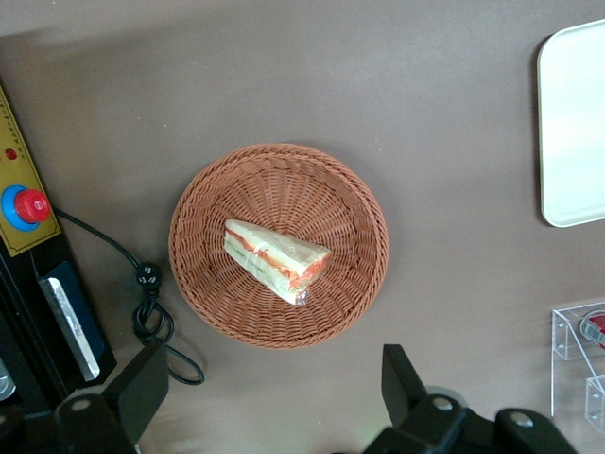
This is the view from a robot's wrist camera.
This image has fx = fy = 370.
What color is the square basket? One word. Round
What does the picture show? A top-down view of a sandwich in a woven basket on a grey surface, with a device with a red button, a white tray and a clear holder around it.
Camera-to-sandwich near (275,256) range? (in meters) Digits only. 0.446
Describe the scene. A wrapped sandwich sits in a round brown wicker basket on a grey surface. To the left is a black and yellow device with a red button and a black cable, and to the right are a white tray and a clear plastic holder. Black gripper parts show along the bottom edge.
